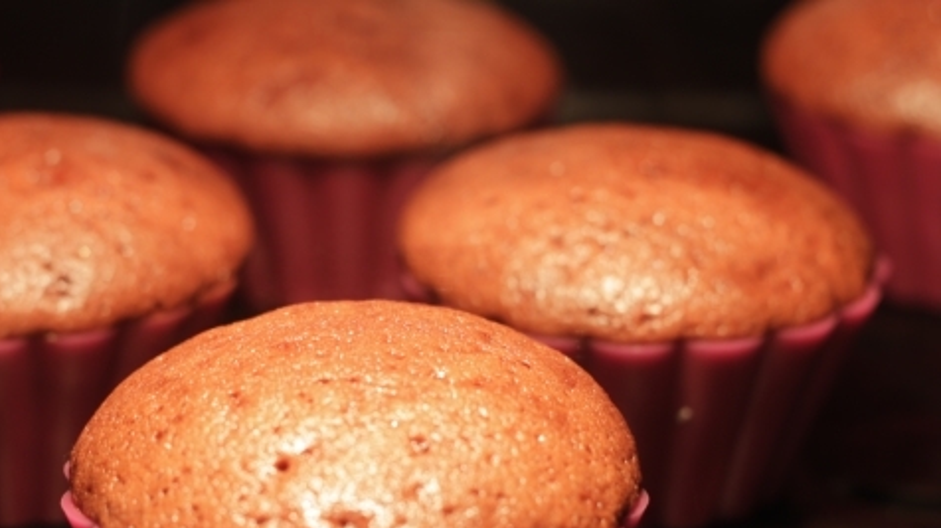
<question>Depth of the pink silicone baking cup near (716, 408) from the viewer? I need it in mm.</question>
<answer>352 mm.</answer>
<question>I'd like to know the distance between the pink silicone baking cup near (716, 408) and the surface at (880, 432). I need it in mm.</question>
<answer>43 mm.</answer>
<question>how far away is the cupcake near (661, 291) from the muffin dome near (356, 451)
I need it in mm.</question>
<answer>72 mm.</answer>
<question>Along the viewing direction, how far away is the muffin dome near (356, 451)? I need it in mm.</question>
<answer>286 mm.</answer>
